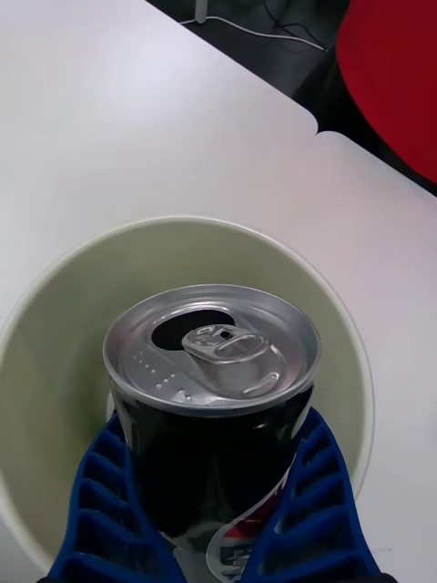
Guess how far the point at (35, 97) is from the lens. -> 0.534 meters
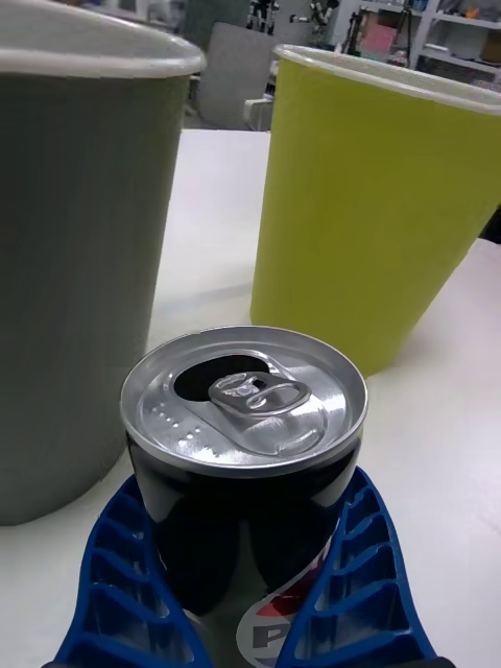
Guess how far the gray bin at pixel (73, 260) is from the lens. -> 0.139 meters
